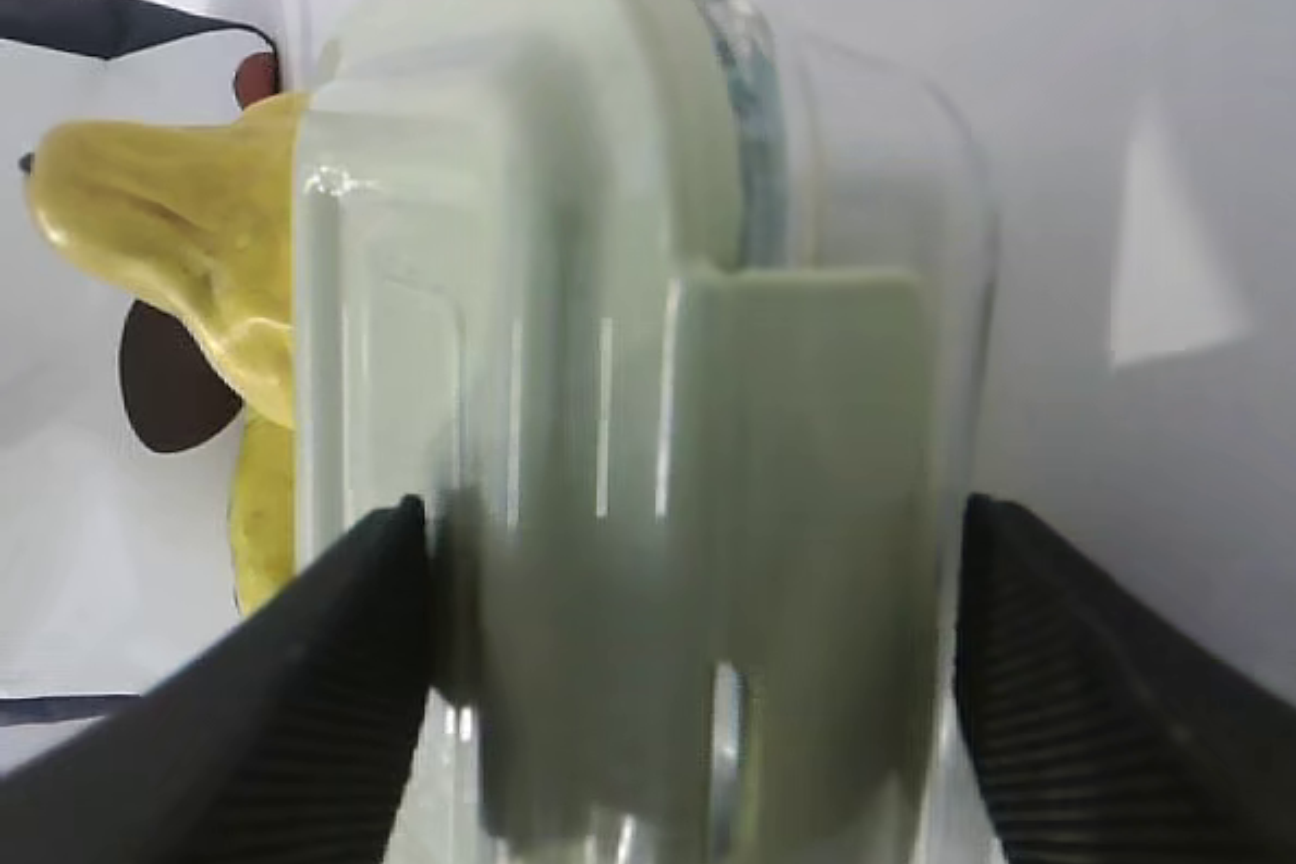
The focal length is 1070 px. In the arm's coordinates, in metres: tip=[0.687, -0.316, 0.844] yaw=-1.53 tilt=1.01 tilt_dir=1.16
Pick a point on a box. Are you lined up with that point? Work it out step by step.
Box: at (652, 449)
Going straight down, the gripper lands at: (691, 569)
Gap right in the picture ~ 0.027 m, after correcting for the viewing angle (in raw pixels, the point is left of the landing spot)
Gap up in the picture ~ 0.018 m
Picture right, in the arm's axes = (cos(yaw), sin(yaw)) = (cos(-1.53), sin(-1.53)) = (0.041, -0.999)
Picture up, in the arm's axes = (-sin(yaw), cos(yaw)) = (0.999, 0.041)
Move = gap right * picture right + gap up * picture up = 0.027 * (0.041, -0.999) + 0.018 * (0.999, 0.041) = (0.019, -0.026) m
Target = tip + move = (0.687, -0.316) + (0.019, -0.026) = (0.706, -0.342) m
Length of the move = sqrt(0.019**2 + (-0.026)**2) = 0.032 m
Lined up (within 0.02 m)? 0.032 >= 0.02, so no
